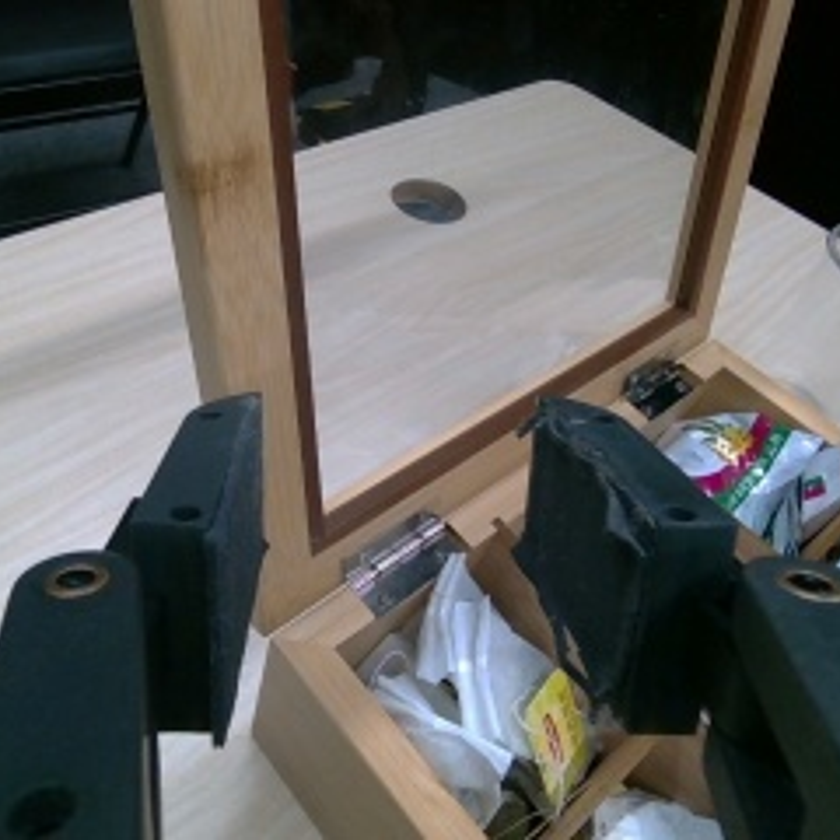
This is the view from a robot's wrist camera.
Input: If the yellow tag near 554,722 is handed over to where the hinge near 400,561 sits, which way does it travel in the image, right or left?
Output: Left.
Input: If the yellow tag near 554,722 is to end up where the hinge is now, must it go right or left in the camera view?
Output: Left.
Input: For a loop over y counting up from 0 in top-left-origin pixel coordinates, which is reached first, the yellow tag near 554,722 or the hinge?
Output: The hinge.
